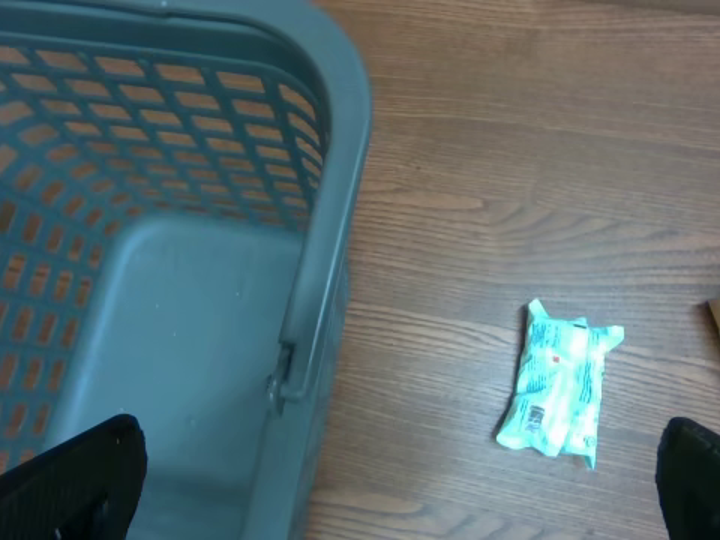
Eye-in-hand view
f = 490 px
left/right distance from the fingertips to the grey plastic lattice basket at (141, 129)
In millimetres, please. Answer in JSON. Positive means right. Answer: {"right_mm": -167}
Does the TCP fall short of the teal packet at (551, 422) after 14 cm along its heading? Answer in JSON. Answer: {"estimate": true}
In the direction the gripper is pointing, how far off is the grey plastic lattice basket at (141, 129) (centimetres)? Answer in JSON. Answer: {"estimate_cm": 25.7}
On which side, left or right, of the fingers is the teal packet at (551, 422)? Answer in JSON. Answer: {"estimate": "right"}
